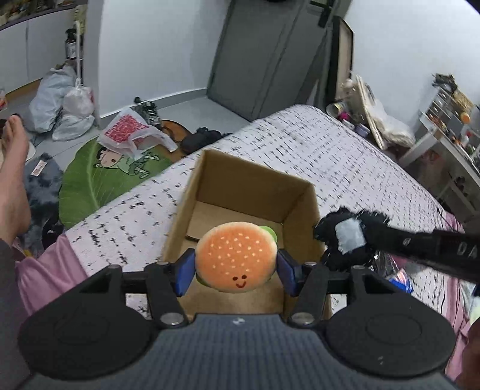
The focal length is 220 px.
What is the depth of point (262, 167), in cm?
28.0
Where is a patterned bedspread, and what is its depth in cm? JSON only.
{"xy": [297, 141], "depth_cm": 53.4}
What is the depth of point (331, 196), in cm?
42.4
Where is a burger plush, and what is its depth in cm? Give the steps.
Location: (235, 256)
Edge pixels: (195, 256), (275, 258)
Span in pixels = √((275 - 195)² + (258 - 256)²) = 80 px
Actual span ≈ 4.9 cm
Depth = focal length · actual span / span in pixels = 220 · 4.9 / 80 = 13.5 cm
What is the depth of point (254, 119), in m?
1.51
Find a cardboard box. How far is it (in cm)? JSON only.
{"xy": [227, 188], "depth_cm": 30.7}
